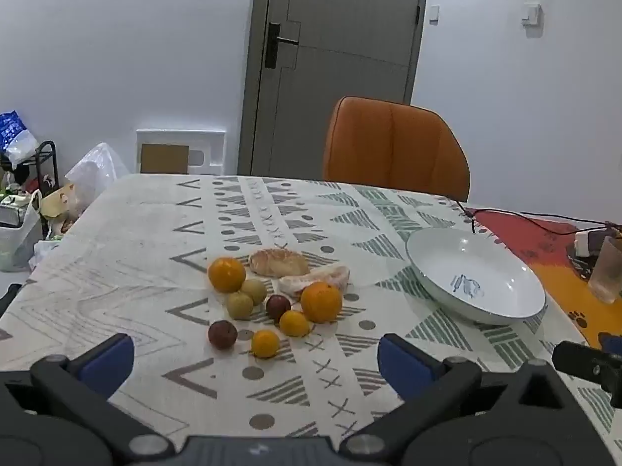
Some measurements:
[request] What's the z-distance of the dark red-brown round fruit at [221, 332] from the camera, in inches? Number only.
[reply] 12.1
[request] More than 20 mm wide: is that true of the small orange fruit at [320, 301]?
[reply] Yes.
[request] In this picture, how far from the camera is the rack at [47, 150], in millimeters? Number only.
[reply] 1686
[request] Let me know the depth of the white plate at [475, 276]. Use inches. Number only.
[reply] 17.6
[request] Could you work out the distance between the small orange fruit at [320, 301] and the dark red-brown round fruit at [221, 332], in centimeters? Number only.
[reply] 10.1
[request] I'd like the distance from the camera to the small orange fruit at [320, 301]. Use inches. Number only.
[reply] 13.7
